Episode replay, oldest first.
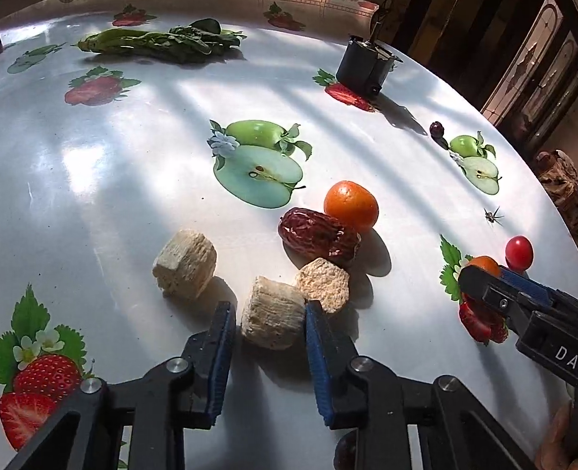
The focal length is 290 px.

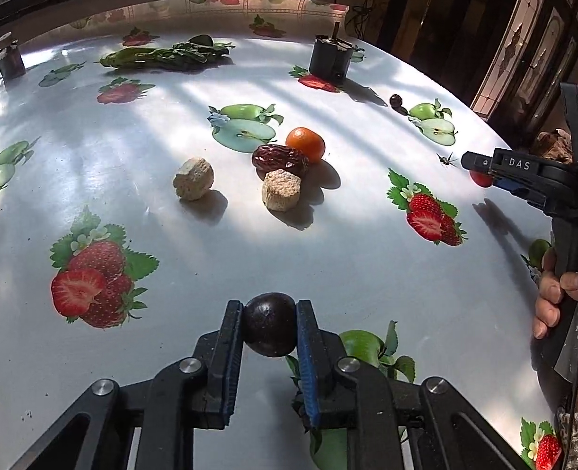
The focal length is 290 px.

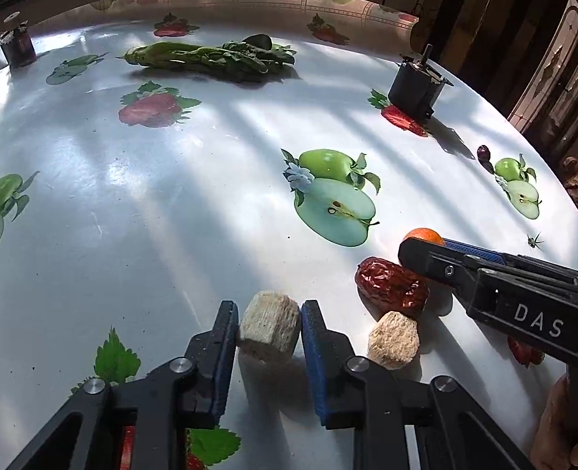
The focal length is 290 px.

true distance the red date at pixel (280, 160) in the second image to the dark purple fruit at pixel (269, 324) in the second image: 136 millimetres
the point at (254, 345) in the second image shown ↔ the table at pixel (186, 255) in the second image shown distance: 84 millimetres
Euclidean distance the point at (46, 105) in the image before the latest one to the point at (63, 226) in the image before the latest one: 237 millimetres
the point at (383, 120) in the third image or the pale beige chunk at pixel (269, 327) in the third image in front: the pale beige chunk at pixel (269, 327) in the third image
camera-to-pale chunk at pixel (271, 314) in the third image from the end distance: 107 millimetres
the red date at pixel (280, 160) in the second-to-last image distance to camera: 212 millimetres
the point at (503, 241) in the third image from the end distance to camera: 231 millimetres
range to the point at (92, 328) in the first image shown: 103 millimetres
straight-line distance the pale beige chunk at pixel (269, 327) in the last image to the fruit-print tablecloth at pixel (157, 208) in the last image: 103 millimetres
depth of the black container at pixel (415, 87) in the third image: 280 millimetres
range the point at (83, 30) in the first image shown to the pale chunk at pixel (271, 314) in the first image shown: 495 millimetres
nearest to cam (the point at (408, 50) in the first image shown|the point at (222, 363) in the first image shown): the point at (222, 363) in the first image shown
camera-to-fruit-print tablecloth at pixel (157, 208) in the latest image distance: 162 millimetres
